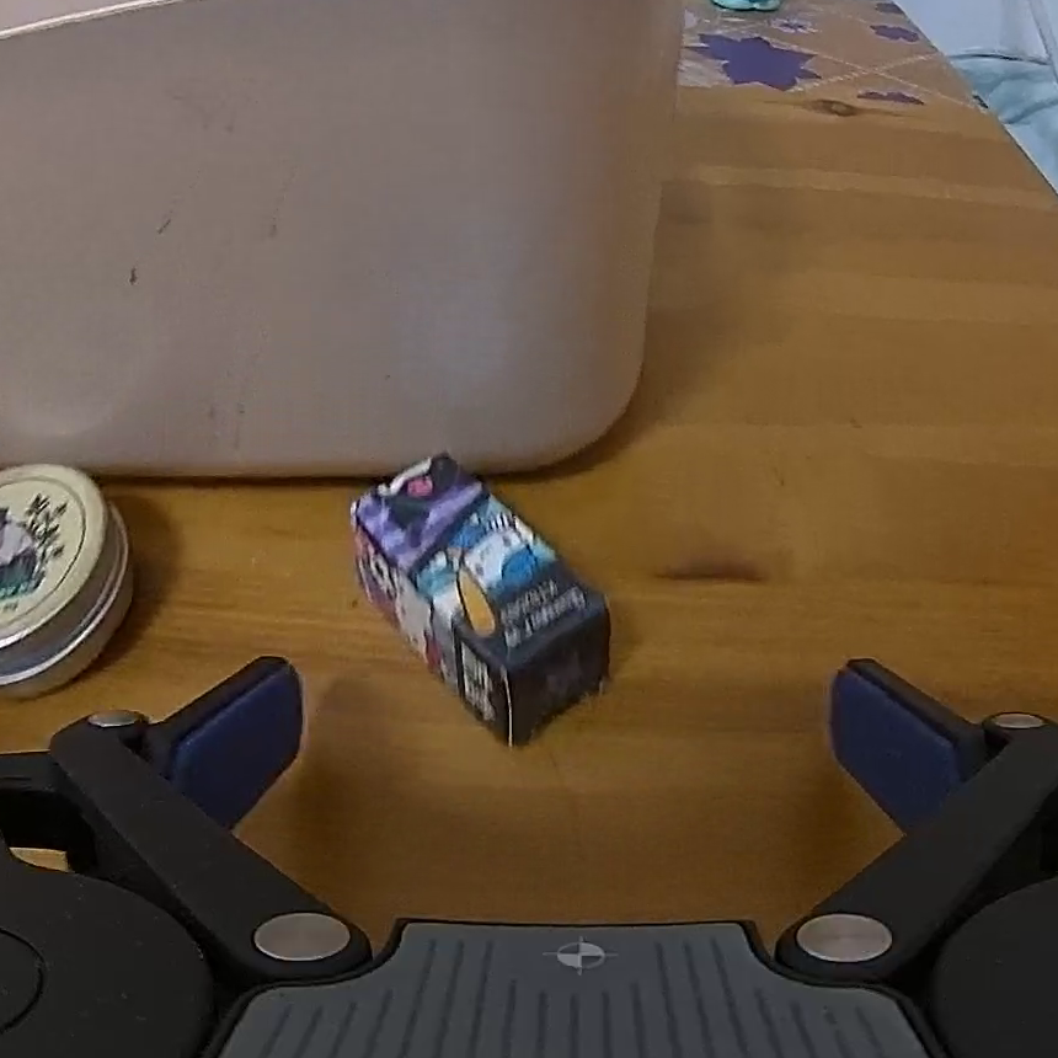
Prompt: how long the tall cartoon-printed pen box near (480, 594) is? I need it in mm. Format: JSON
Response: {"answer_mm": 56}

Prompt: Please report the distance between the lens and the tall cartoon-printed pen box near (480, 594). I need it in mm. Format: JSON
Response: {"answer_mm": 160}

